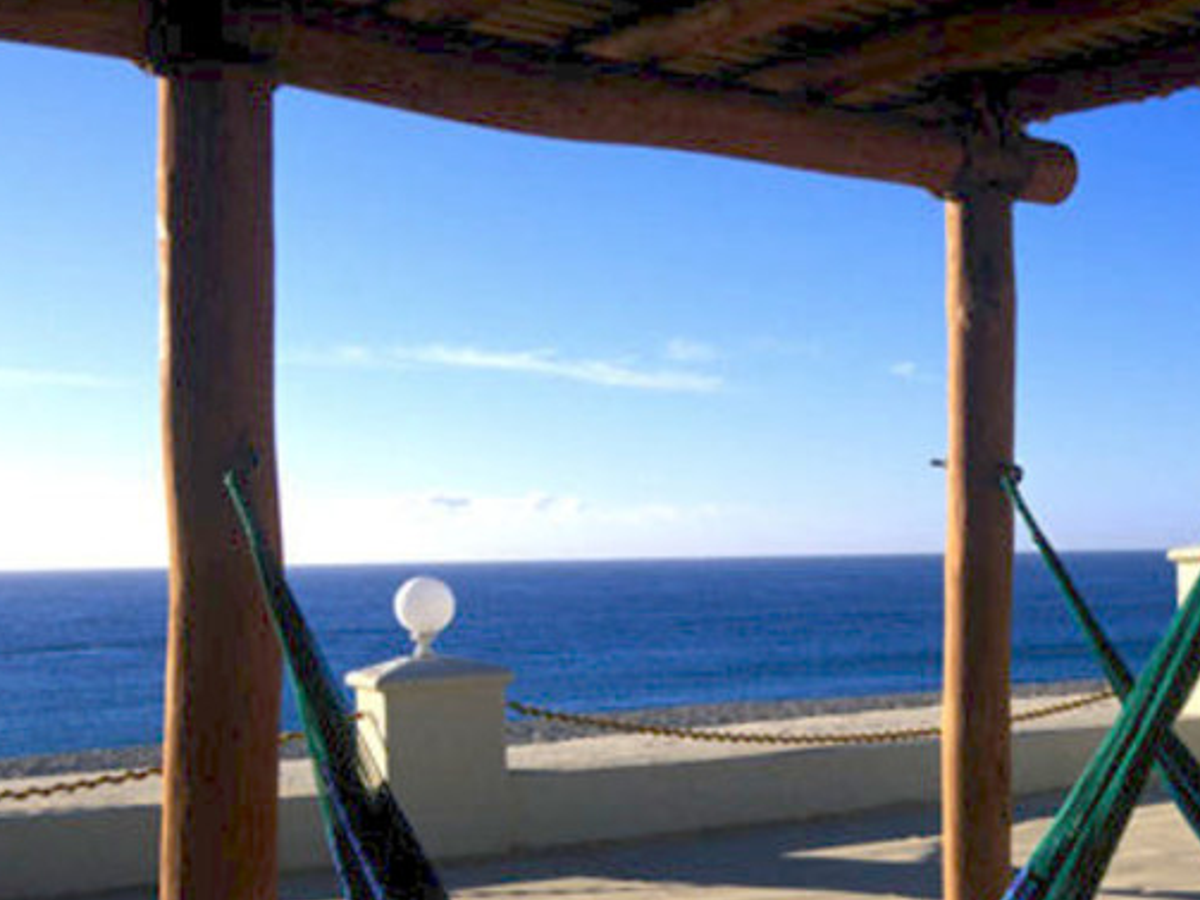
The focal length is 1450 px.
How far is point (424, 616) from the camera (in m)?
6.25
